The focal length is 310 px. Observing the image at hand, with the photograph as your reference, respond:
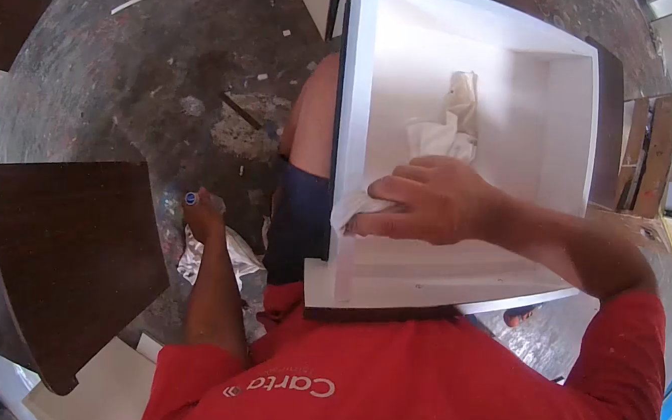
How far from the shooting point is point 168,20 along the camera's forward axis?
77.8cm

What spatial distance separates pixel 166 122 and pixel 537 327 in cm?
159.6

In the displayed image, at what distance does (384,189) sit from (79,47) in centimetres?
128.3

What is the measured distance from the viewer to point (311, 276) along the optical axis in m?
0.38

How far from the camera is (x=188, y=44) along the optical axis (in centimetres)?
79.5

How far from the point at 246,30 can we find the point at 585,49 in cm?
87.9

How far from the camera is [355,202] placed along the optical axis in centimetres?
29.5

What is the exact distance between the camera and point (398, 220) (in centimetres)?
27.3

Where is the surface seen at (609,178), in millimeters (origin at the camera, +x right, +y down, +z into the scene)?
(810, -65, 642)

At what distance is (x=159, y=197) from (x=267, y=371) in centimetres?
80.5

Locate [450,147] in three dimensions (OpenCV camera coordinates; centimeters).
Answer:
(13.2, -6.9, 33.3)

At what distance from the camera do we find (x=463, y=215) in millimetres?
274

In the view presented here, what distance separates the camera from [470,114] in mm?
380

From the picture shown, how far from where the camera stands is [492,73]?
37.6 cm

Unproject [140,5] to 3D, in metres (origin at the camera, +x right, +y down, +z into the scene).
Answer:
(-0.711, -0.706, 0.755)

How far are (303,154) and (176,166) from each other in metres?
0.62

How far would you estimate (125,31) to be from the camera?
77.0cm
